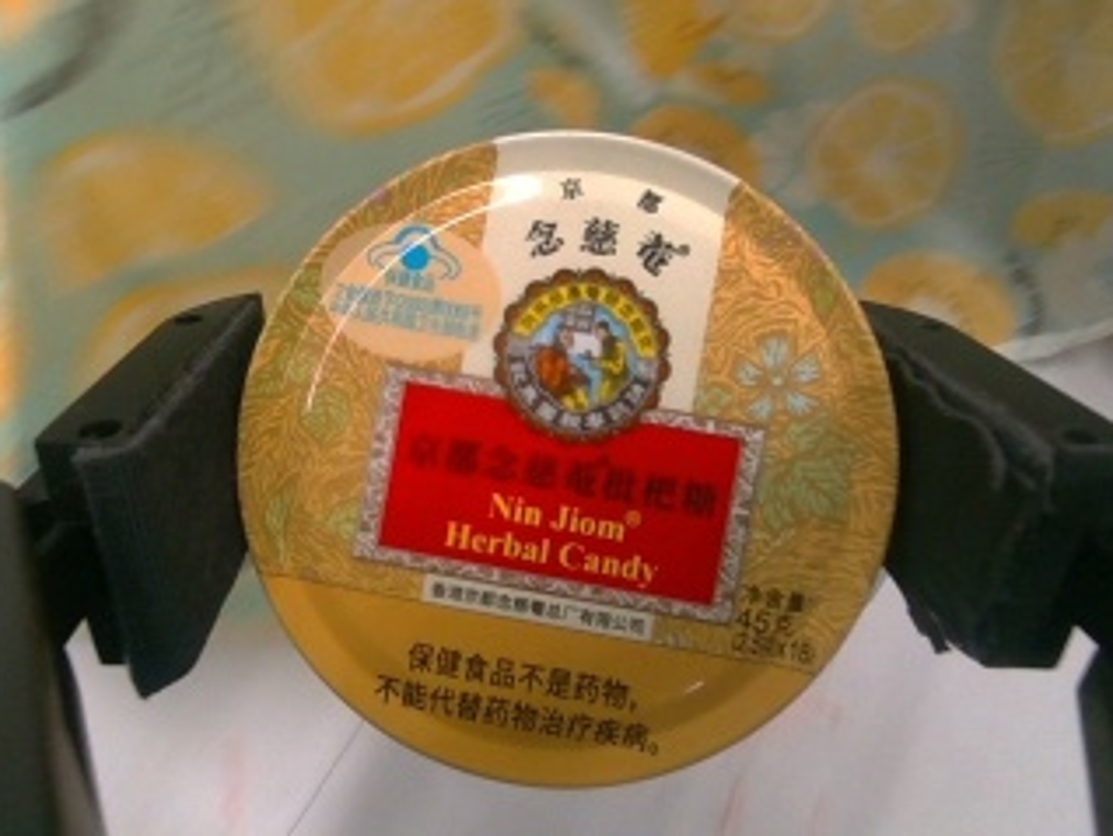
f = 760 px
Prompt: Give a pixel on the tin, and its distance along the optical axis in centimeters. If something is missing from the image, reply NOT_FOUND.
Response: (568,459), 7.2 centimeters

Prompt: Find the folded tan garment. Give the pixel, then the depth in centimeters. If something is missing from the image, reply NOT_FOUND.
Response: NOT_FOUND

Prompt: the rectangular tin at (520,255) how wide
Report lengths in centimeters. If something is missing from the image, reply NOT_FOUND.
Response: NOT_FOUND

